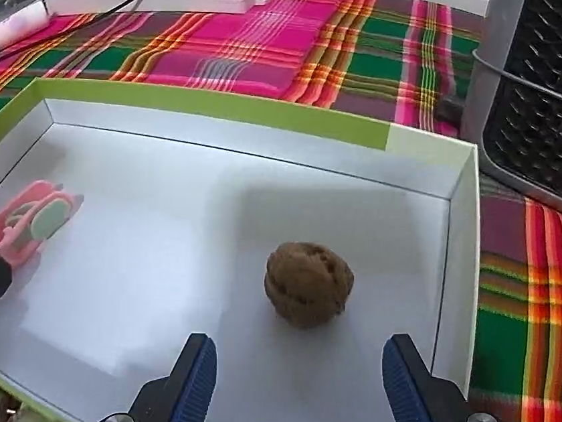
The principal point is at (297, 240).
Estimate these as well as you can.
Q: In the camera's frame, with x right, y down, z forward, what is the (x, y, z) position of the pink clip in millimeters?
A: (-119, -9, 159)
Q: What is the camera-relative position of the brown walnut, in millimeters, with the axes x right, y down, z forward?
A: (4, 14, 131)
